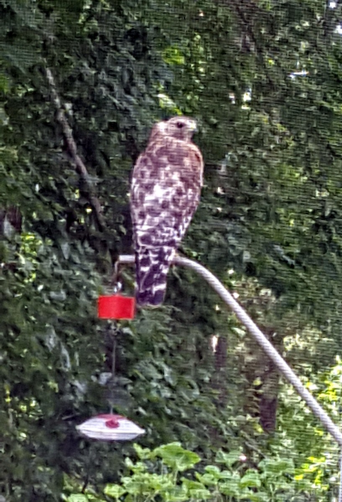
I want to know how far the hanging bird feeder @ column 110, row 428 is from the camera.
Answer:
2.5 m.
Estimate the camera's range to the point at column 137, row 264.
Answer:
2.5 m.
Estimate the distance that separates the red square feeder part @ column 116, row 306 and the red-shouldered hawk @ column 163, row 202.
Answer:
0.3 m.
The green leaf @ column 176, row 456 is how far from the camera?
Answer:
2.5 m.
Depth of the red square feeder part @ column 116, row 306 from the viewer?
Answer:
2.4 m.
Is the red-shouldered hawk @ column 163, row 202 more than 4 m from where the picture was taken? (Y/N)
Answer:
N.
